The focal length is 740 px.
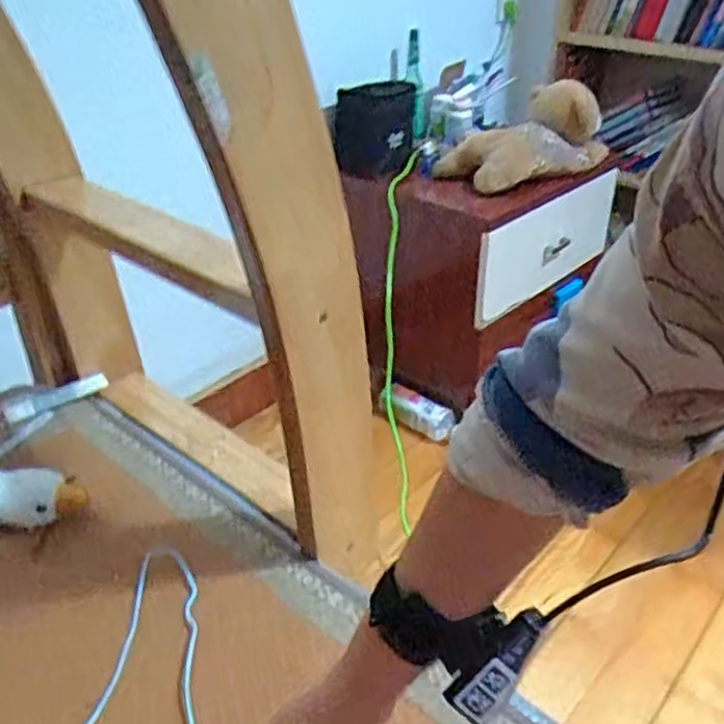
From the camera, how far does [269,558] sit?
0.759 meters

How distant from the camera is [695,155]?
9.99 inches

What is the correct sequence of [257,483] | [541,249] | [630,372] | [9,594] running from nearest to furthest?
[630,372] < [9,594] < [257,483] < [541,249]

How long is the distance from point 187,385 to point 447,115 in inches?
31.05

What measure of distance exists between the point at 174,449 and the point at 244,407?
2.271ft

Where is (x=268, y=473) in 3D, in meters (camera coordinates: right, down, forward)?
(-0.108, 0.130, 0.861)

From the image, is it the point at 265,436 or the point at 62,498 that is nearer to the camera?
the point at 62,498

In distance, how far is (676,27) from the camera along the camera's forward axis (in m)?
1.666

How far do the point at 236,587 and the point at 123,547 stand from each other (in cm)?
12.8

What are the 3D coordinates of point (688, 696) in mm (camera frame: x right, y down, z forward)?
(468, 480, 1061)

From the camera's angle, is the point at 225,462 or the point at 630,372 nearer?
the point at 630,372

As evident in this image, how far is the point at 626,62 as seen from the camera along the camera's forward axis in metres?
1.762

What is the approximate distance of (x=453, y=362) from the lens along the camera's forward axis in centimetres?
158.5

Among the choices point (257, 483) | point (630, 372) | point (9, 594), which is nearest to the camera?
point (630, 372)

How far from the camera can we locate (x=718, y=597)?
3.911ft

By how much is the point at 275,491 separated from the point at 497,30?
1.371 metres

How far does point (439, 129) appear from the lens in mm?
1567

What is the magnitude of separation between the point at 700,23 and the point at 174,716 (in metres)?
1.714

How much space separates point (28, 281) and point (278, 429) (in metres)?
0.760

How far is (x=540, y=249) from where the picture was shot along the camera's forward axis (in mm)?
1471

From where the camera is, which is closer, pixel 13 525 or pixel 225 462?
pixel 13 525

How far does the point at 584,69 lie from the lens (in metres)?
1.781

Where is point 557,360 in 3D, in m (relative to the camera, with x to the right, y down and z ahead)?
(0.092, -0.001, 0.349)
